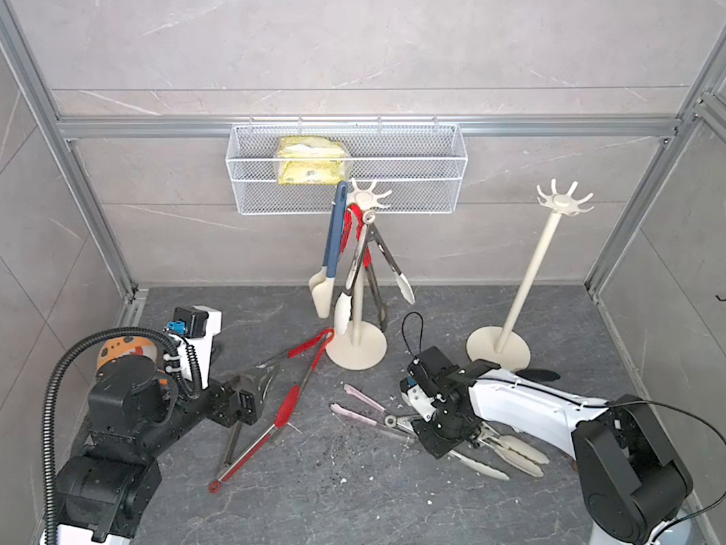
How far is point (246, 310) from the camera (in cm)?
118.6
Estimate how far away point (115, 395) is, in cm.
46.1
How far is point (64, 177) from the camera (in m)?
0.997
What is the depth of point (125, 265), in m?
1.221
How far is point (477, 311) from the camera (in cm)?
118.3
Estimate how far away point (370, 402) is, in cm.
100.4
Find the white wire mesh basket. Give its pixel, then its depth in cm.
(299, 168), 87.5 cm
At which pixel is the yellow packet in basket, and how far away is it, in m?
(303, 160), 0.888 m
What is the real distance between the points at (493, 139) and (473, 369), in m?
0.529
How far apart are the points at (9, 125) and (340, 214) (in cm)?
58.8
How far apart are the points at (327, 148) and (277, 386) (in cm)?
49.0
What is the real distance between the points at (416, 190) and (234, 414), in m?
0.628
